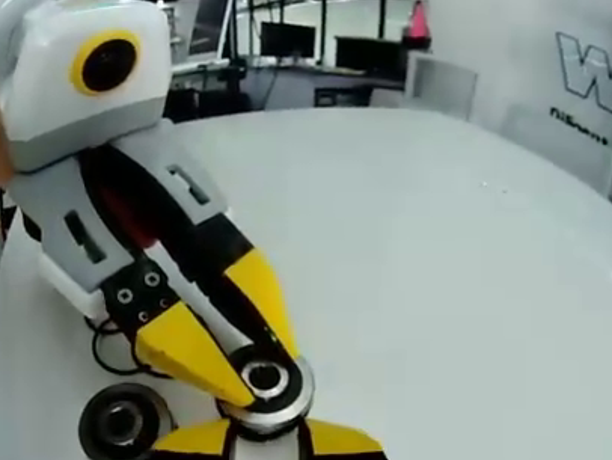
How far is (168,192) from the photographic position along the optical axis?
12.2 centimetres

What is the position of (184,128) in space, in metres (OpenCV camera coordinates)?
(-0.210, -0.185, 0.520)

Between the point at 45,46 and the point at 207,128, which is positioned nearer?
the point at 45,46

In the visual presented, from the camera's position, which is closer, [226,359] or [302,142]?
[226,359]

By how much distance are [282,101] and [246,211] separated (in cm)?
209.0

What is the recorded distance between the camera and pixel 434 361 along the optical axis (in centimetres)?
15.5

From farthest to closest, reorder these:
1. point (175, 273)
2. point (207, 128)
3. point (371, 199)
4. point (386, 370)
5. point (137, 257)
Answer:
1. point (207, 128)
2. point (371, 199)
3. point (175, 273)
4. point (386, 370)
5. point (137, 257)

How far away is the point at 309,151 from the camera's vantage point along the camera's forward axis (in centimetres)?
43.2

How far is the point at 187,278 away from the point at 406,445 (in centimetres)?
12.5

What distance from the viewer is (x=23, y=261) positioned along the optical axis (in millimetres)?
184

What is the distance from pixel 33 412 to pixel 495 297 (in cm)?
29.9

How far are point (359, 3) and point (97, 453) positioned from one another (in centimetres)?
403.3

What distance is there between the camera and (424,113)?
926 millimetres

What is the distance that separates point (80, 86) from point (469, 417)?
21.0cm

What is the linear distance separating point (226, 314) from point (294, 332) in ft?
0.156

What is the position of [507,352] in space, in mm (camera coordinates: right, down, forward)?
(130, 72, 162)

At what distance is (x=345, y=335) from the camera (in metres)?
0.166

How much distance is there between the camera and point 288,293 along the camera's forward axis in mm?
191

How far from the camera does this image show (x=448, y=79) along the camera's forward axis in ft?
4.755

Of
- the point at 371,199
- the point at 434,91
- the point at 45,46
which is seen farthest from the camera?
the point at 434,91

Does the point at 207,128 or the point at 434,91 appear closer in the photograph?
the point at 207,128

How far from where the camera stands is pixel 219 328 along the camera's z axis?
16.0 centimetres

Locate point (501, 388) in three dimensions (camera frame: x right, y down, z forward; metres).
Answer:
(0.114, 0.084, 0.139)
